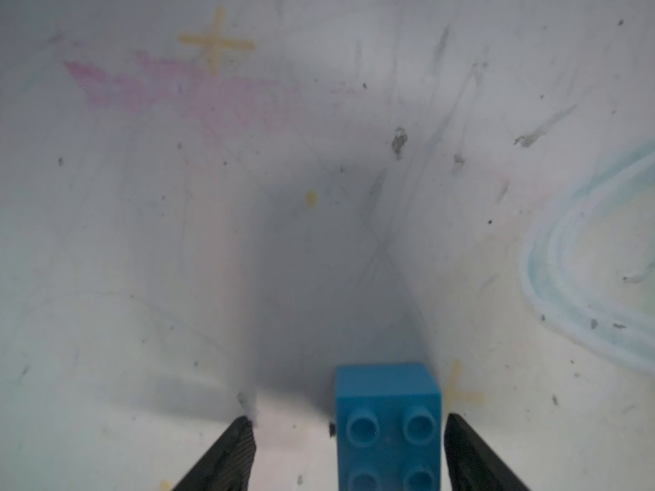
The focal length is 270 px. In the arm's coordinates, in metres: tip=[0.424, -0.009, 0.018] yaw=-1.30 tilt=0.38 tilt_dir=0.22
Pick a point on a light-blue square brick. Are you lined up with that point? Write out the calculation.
Light-blue square brick: at (388, 424)
Where the gripper would land: (348, 418)
Error right in the image ≈ 0.012 m
Error up in the image ≈ 0.006 m (as if seen from straight overhead; perspective puts the point's pixel below the landing spot)
Image right, in the arm's axes = (cos(yaw), sin(yaw)) = (cos(-1.30), sin(-1.30)) = (0.267, -0.964)
Image up, in the arm's axes = (-sin(yaw), cos(yaw)) = (0.964, 0.267)
Move = error right × image right + error up × image up = 0.012 × (0.267, -0.964) + 0.006 × (0.964, 0.267) = (0.009, -0.010) m
Target = tip + move = (0.424, -0.009) + (0.009, -0.010) = (0.433, -0.019) m
Length of the move = √(0.009² + (-0.010)²) = 0.013 m
Lined up (within 0.02 m)? 0.013 < 0.02, so yes
